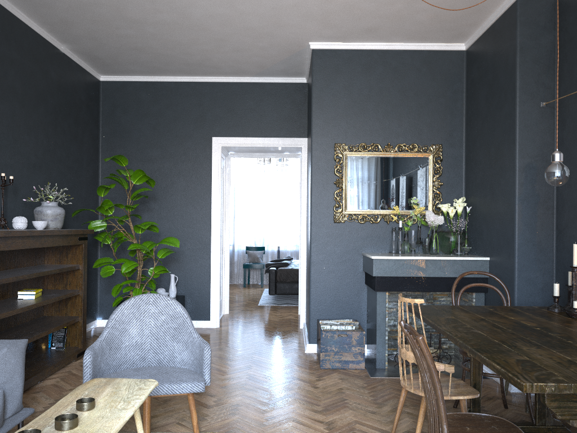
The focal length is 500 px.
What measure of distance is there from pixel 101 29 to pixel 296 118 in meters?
2.36

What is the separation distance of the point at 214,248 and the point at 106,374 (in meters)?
3.30

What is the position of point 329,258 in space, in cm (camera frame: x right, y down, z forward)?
(40, 33, 486)

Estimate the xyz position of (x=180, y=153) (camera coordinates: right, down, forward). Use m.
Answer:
(-1.30, -0.86, 6.01)

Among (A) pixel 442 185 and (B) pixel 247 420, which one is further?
(A) pixel 442 185

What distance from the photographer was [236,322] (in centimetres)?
629

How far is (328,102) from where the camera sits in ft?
16.0

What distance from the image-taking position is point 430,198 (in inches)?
190

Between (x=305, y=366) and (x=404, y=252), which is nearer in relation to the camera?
(x=305, y=366)

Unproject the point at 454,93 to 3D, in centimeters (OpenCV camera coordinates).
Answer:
(161, -127, 486)

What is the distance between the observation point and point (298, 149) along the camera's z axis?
21.5 feet

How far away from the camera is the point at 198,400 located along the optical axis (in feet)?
11.4

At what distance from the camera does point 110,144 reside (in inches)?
237

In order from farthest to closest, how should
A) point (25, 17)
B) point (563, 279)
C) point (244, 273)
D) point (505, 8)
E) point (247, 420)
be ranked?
point (244, 273) → point (25, 17) → point (505, 8) → point (563, 279) → point (247, 420)

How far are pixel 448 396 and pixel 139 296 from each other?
5.80 ft

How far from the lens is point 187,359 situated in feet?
9.30

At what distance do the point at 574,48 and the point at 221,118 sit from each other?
12.3 ft

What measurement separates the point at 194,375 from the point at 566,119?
3112mm

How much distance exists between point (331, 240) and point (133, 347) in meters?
2.46

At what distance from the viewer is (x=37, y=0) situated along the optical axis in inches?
157

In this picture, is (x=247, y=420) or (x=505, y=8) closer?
(x=247, y=420)

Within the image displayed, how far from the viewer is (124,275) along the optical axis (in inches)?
207

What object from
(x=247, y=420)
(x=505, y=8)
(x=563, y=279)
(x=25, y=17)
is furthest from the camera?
(x=25, y=17)
